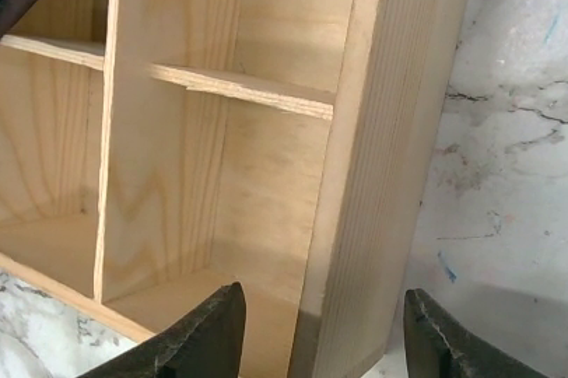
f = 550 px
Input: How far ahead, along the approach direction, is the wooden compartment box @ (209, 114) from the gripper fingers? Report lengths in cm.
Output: About 7.0 cm.
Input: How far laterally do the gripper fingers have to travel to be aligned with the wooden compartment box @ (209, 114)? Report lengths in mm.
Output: Left: 40 mm.
